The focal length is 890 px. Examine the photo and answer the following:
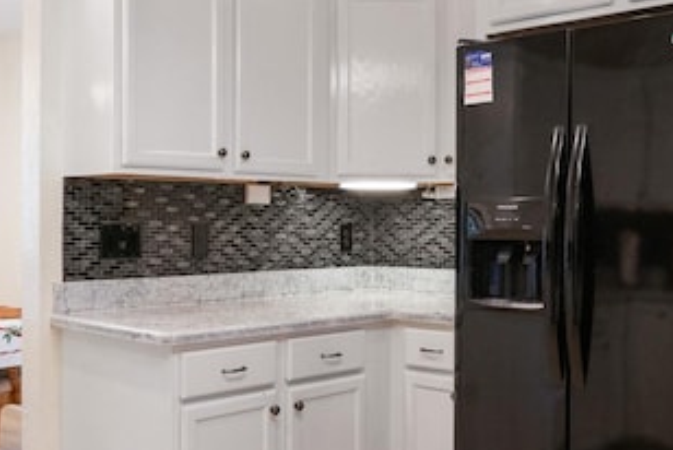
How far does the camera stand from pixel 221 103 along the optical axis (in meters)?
3.01

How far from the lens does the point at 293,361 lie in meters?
2.79

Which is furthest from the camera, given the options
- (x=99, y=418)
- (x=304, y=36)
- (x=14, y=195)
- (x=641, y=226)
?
(x=14, y=195)

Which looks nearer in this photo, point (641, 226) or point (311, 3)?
point (641, 226)

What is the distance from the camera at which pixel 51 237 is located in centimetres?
287

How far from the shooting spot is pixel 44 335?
2847 millimetres

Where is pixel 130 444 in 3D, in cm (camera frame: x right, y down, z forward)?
(-62, 66, 260)

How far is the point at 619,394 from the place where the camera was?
234 cm

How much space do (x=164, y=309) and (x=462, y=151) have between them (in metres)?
1.18

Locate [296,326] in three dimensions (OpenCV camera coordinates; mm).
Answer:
(-129, 322, 2790)

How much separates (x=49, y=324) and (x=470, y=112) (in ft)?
4.92

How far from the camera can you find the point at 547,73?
2.47m

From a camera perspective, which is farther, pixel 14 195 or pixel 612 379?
pixel 14 195

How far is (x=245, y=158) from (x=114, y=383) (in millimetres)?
909

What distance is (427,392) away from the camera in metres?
3.06

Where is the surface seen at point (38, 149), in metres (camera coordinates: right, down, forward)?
(-0.98, -0.25, 2.85)

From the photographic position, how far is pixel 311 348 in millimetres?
2848

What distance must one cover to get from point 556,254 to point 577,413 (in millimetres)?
432

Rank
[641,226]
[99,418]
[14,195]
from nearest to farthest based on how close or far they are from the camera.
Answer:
[641,226], [99,418], [14,195]

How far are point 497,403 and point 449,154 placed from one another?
1.17 m

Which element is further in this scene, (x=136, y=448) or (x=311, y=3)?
(x=311, y=3)

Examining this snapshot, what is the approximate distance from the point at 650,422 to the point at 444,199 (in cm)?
158

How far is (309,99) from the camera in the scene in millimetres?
3334
